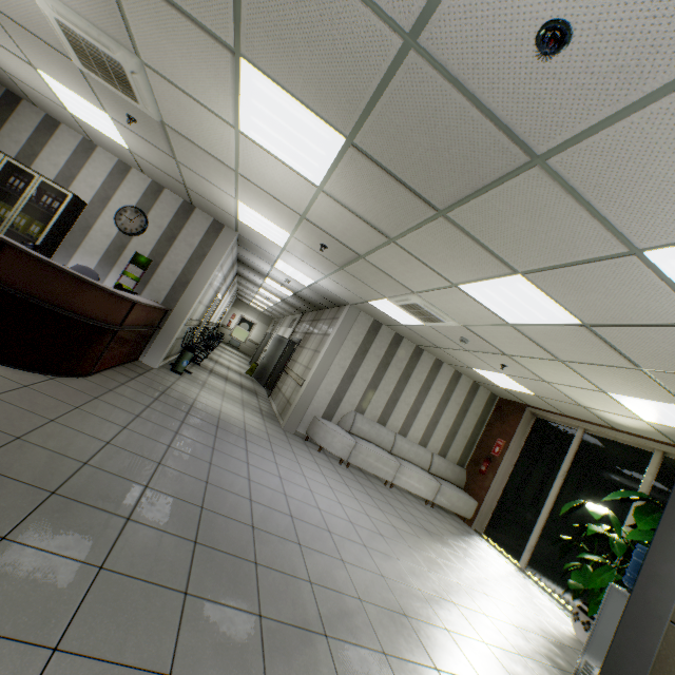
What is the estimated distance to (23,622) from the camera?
4.75 feet

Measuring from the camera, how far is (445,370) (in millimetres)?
8867

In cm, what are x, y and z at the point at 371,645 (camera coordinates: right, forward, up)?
(25, 243, -222)

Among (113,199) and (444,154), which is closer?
(444,154)

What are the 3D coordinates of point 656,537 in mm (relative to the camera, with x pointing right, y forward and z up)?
(3035, 3211, -1901)

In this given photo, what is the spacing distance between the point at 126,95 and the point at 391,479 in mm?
7873

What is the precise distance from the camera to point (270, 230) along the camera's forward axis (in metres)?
5.93

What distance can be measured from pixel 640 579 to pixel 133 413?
5.59 metres

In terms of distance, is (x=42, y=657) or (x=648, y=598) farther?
(x=648, y=598)

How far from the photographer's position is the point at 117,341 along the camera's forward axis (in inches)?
193

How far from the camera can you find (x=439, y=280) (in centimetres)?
432

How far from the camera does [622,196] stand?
6.52 ft

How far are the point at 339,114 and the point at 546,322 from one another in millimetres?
3152

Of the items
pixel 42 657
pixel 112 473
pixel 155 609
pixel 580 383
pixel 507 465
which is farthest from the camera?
pixel 507 465

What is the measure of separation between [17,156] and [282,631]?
27.9ft

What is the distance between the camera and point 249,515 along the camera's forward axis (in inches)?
129

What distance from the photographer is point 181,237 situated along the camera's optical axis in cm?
696

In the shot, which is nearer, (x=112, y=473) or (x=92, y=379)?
(x=112, y=473)

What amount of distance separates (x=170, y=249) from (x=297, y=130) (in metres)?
5.01

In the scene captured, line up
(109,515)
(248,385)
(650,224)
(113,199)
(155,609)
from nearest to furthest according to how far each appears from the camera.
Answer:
(155,609), (650,224), (109,515), (113,199), (248,385)

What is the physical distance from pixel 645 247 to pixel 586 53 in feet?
4.57

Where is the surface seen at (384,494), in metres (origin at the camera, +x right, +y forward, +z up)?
(0.95, 6.83, -3.17)

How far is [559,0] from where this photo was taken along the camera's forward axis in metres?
1.35
